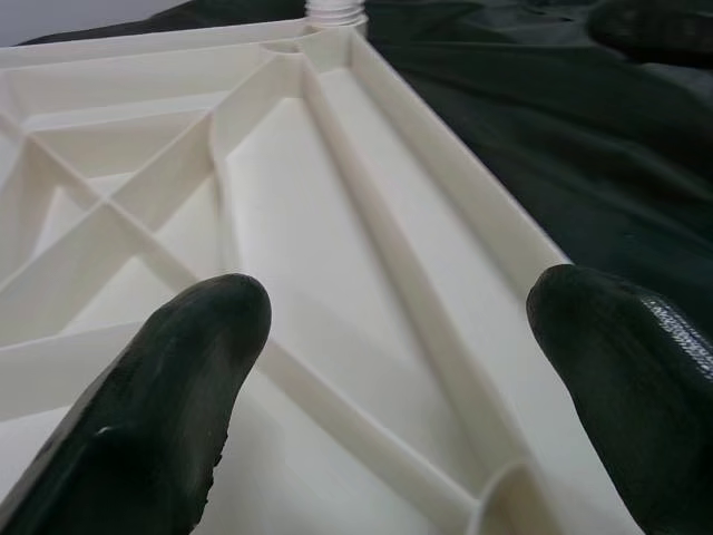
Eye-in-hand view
Prompt: Estimate how far from the lens point (259, 322) is. No need to be exact.
Response: Approximately 9 cm.

Prompt: Which is closer to the camera if you compare point (359, 440) and the ribbed underside at (334, 256)?
Response: Point (359, 440) is closer to the camera.

Prompt: Depth reading at point (631, 175)? No need to be exact.
Response: I'd say 27 cm.

Prompt: Give me the depth of point (290, 428). No need to be exact.
Response: Roughly 14 cm from the viewpoint.

Prompt: Guess how far point (619, 290) is from the lens. No need to be exact.
Response: Roughly 7 cm from the viewpoint.

Prompt: From where this photo was taken, how far away is point (202, 307)? No need to be exact.
Response: It's roughly 8 cm from the lens.

Prompt: Camera-to-point (418, 262) range? No need to be exact.
Response: It's about 18 cm away.

